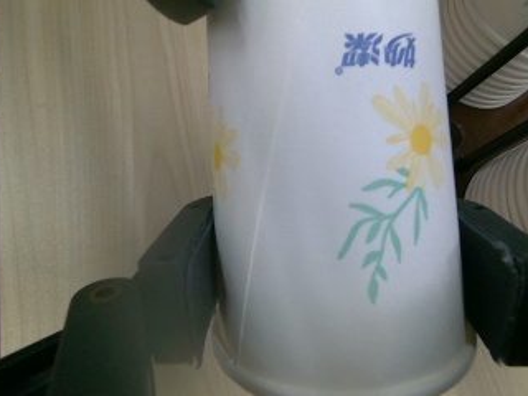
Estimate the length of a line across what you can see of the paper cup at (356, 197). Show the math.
Physical size ≈ 4.4 cm
Opposite edges: (213, 200), (454, 195)
Size in pixels = √((454 − 213)² + (200 − 195)²) = 241 px
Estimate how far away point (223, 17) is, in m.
0.062
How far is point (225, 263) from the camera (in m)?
0.066
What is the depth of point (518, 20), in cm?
15.2
